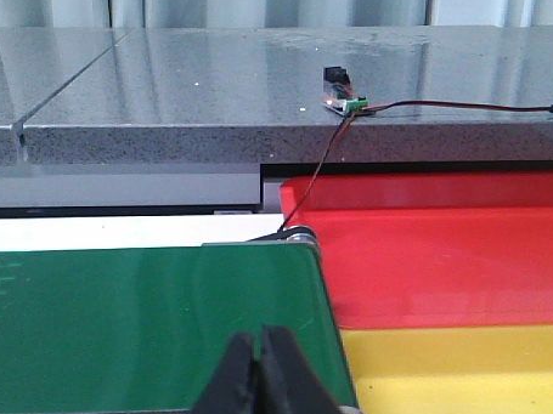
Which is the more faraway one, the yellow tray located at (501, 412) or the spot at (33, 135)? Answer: Probably the spot at (33, 135).
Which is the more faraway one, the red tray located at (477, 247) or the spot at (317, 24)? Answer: Probably the spot at (317, 24).
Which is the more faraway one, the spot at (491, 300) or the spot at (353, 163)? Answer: Probably the spot at (353, 163).
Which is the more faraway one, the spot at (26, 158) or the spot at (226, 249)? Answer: Probably the spot at (26, 158).
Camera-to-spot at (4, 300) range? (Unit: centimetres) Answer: It's 33.0 cm away.
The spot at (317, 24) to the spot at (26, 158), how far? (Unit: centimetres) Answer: Just about 71.6 cm.
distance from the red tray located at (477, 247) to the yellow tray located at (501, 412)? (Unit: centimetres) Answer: The distance is about 20.6 cm.
